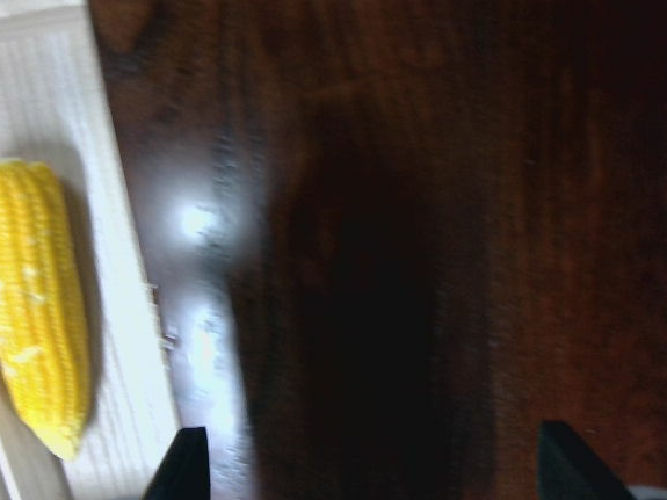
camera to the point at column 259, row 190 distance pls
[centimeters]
22.1 cm

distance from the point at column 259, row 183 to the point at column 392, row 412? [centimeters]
12.1 cm

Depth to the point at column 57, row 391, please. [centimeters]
29.8 cm

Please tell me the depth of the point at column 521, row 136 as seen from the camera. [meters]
0.218 m

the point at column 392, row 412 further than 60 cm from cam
no

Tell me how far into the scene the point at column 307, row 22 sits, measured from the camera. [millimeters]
204 mm

